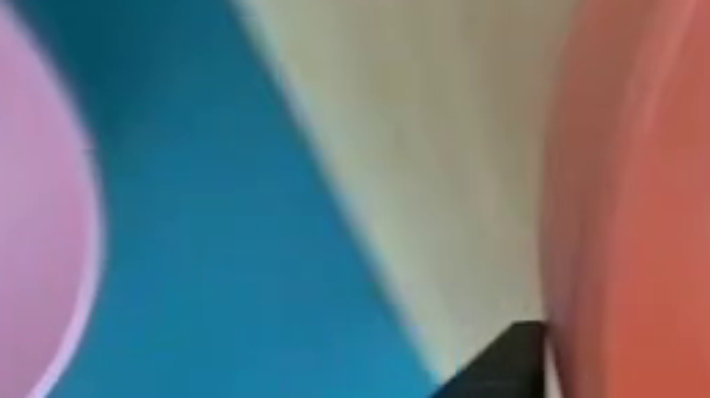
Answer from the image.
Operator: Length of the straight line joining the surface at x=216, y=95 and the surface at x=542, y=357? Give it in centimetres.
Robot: 19.1 cm
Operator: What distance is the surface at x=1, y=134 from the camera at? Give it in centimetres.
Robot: 24.4 cm
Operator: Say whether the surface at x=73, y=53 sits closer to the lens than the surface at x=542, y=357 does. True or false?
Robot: false
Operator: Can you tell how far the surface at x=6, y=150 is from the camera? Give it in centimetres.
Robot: 24.3 cm
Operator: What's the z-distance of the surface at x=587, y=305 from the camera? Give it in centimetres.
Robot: 8.6 cm
